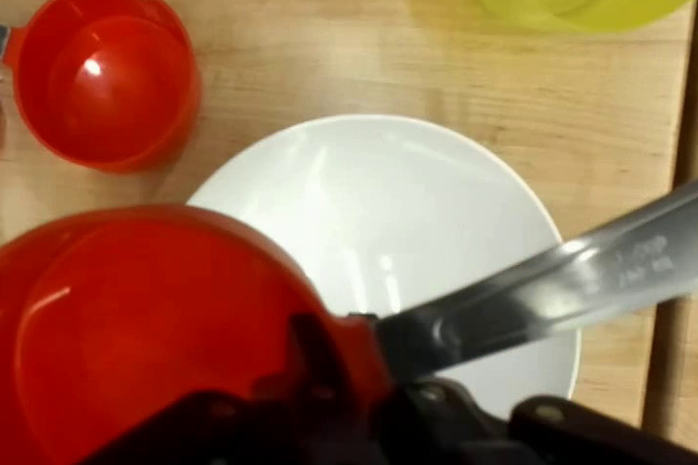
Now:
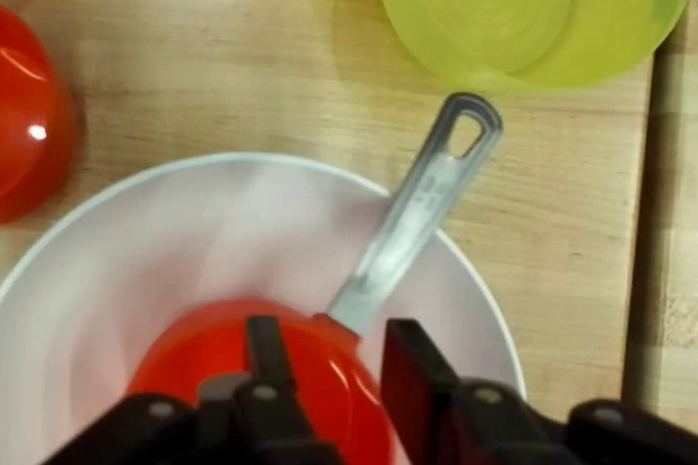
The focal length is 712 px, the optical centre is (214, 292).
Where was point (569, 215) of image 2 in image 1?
[617, 136]
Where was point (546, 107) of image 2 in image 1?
[598, 40]
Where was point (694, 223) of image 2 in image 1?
out of view
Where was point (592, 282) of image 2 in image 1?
[636, 195]
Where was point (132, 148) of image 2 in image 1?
[240, 98]
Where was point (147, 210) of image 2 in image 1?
[275, 156]
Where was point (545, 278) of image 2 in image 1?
[594, 193]
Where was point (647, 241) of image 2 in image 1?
[685, 156]
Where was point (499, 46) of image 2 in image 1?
out of view
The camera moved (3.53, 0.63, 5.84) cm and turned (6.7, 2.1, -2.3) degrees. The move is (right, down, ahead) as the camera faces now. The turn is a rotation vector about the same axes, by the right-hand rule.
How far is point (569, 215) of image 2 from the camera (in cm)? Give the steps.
Match in image 1: (617, 136)
Lens distortion: small
With the camera's turn undone = (617, 136) rotated by (-6.7, -2.1, 2.3) degrees = (581, 239)
Disparity in y = 239 - 215 = 24 px
Pixels from centre = 239 - 292 = -53 px
Depth = (focal length · move down - pixels from centre · move ahead) / disparity = (712 · 0.63 - (-53) · 5.84) / 24 = (448.56 - (-309.52)) / 24 = 758.08 / 24 = 31.6 cm
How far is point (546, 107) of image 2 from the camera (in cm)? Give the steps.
Match in image 1: (598, 40)
Lens distortion: small
With the camera's turn undone = (598, 40) rotated by (-6.7, -2.1, 2.3) degrees = (561, 148)
Disparity in y = 148 - 107 = 41 px
Pixels from centre = 148 - 292 = -144 px
Depth = (focal length · move down - pixels from centre · move ahead) / disparity = (712 · 0.63 - (-144) · 5.84) / 41 = (448.56 - (-840.96)) / 41 = 1289.52 / 41 = 31.5 cm
